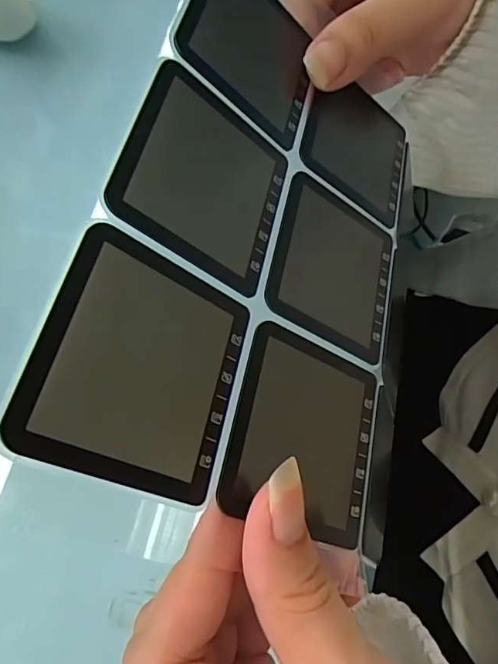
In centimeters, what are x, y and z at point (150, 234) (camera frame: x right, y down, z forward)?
(-2.6, -2.5, 12.5)

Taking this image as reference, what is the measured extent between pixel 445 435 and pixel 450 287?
0.113 meters

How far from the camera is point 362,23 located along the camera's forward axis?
0.577 feet

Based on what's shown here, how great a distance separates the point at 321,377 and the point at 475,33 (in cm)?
15.5

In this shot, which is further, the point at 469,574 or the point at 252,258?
the point at 469,574

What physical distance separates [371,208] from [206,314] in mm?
90

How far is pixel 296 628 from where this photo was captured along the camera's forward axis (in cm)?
10.8

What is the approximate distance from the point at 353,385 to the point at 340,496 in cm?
3.5

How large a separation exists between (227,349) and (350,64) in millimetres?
120

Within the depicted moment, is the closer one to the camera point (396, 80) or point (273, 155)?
point (273, 155)

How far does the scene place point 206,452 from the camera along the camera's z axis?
121 mm

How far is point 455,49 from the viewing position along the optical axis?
0.638ft

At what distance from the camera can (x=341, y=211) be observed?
175 millimetres

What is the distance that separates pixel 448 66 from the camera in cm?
20.2

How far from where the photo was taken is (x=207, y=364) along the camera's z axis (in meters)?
0.128

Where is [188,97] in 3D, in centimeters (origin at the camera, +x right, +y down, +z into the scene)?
(-1.8, -6.9, 14.3)

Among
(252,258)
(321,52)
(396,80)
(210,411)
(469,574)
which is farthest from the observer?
(469,574)

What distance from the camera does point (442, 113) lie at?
8.86 inches

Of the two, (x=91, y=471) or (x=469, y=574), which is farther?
(x=469, y=574)

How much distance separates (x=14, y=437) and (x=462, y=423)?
1.016ft

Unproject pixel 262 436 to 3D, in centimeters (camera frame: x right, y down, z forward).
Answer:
(0.4, 3.1, 13.9)

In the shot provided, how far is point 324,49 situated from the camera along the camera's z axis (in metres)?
0.171

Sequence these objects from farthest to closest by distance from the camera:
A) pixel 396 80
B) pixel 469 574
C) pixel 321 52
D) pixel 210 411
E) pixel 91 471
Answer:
pixel 469 574 → pixel 396 80 → pixel 321 52 → pixel 210 411 → pixel 91 471
